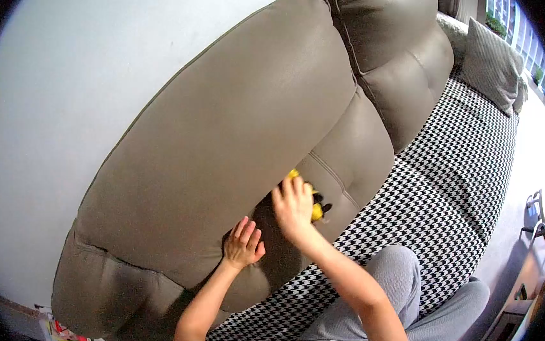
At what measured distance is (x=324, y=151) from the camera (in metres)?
0.441

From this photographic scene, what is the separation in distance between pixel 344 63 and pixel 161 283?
779 mm

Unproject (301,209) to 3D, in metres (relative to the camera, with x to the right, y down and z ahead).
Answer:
(0.058, 0.077, 0.386)

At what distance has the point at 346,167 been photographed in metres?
0.462

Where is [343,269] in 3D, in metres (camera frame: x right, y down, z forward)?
(0.137, 0.187, 0.324)

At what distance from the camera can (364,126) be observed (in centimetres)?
47.6

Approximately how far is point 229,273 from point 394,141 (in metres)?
0.645

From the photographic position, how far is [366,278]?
1.046 feet

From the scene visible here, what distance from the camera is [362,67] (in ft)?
1.558

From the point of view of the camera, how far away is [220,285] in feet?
1.376

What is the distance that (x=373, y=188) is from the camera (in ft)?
1.738

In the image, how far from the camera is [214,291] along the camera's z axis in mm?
407

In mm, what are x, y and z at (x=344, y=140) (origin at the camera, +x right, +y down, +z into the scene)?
(173, -73, 452)

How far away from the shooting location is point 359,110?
0.470 meters
